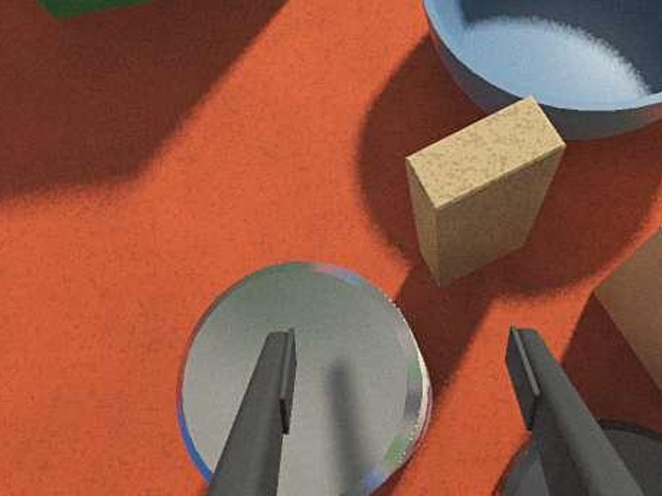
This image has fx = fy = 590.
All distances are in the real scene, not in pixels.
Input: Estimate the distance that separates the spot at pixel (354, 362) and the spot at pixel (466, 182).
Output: about 6.4 cm
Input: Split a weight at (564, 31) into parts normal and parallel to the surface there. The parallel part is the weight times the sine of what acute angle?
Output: about 0 degrees
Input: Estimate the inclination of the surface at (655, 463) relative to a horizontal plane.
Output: about 0 degrees
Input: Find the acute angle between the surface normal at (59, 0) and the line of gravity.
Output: about 90 degrees
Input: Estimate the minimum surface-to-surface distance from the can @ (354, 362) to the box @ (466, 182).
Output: about 2.9 cm
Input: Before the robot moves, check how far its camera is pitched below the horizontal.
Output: about 70 degrees
